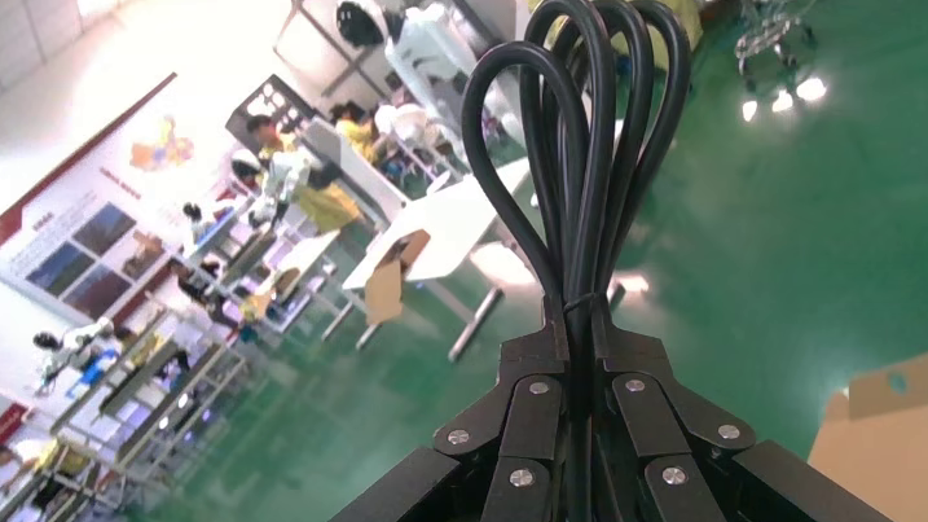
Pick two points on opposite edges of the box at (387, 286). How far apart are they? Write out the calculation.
Real span ≈ 37.9 cm
Edge pixels: (373, 324), (407, 235)
Span in pixels = sqrt((407 - 373)^2 + (324 - 235)^2) = 95 px
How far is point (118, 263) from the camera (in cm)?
522.3
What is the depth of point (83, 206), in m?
5.082
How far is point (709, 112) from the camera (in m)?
2.733
